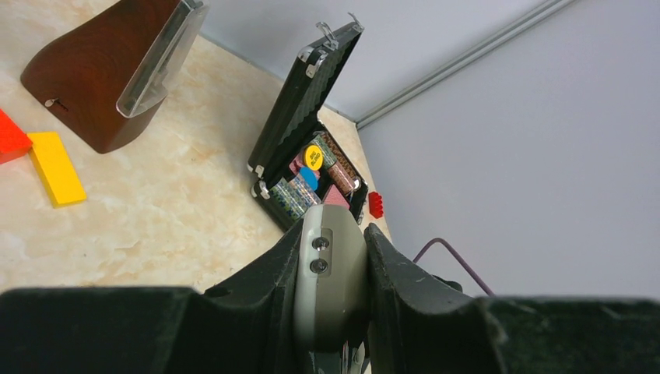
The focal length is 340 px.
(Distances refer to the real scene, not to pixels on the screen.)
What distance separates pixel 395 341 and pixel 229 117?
0.57 m

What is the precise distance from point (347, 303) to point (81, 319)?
0.07 meters

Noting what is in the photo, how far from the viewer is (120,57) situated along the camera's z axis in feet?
1.02

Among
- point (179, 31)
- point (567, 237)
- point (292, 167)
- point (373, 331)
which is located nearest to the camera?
point (373, 331)

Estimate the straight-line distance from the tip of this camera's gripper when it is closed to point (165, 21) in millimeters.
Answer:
262

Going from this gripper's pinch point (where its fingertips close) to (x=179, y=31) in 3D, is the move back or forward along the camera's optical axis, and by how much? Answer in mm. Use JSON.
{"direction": "forward", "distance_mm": 156}

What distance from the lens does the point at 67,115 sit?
35.0 centimetres

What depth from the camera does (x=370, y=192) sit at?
883 millimetres

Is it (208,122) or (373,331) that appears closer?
(373,331)

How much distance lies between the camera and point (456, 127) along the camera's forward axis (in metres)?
0.89

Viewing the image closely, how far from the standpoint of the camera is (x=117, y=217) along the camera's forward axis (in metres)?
0.36

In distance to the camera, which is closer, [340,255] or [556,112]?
[340,255]

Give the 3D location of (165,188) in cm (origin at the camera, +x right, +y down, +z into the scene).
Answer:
(-21.5, 0.1, 42.2)

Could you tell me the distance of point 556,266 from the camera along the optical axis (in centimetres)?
71.2

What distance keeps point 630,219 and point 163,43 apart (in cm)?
83.6

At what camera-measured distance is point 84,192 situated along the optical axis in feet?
1.10

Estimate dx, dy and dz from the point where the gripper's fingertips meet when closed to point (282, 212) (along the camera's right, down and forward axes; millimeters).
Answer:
(-84, 21, 389)

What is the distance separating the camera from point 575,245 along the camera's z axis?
0.70m

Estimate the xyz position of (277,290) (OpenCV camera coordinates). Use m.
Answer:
(-0.013, 0.023, 0.076)

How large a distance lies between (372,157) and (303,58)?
0.66 m

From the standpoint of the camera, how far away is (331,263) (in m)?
0.10

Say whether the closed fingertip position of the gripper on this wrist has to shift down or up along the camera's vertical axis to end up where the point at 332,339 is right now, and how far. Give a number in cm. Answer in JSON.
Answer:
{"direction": "down", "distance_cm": 2.2}

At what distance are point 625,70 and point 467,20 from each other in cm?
34.4

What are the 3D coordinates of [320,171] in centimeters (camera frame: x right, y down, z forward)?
(-3.2, -3.2, 70.4)

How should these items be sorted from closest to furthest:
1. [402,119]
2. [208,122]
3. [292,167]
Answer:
[208,122] → [292,167] → [402,119]

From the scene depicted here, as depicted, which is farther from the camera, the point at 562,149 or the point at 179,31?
the point at 562,149

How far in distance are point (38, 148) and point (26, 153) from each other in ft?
0.05
